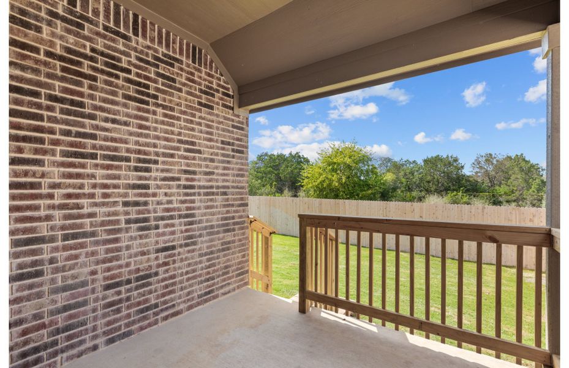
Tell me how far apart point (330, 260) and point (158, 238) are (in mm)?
2216

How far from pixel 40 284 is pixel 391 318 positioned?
2.82m

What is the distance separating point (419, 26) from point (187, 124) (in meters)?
2.52

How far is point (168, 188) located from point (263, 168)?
11093mm

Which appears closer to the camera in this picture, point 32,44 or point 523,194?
point 32,44

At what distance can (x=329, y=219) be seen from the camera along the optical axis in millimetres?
2707

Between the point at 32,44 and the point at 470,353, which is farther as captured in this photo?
the point at 470,353

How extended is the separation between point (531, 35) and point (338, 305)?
2826 millimetres

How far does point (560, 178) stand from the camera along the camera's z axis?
1751mm

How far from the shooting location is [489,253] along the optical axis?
6.08 metres

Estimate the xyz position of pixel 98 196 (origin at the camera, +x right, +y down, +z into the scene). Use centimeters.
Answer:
(-158, 11, 212)

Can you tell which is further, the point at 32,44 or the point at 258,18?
the point at 258,18

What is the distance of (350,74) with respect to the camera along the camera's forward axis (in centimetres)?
269

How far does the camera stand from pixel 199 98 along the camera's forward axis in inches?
118

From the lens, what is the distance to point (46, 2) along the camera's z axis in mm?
1827

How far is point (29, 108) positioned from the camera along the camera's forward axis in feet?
5.71

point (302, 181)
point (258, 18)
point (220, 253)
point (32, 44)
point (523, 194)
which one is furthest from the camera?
point (302, 181)

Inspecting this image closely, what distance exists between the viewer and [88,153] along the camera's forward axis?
207cm

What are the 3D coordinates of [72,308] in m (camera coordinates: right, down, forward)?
(-1.66, 0.97, 1.96)

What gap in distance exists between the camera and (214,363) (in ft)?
6.47

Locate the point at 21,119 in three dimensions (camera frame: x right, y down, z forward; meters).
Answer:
(-1.79, -0.44, 1.70)

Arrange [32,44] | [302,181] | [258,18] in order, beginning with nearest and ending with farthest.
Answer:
[32,44]
[258,18]
[302,181]

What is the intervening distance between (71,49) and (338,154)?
9.34m
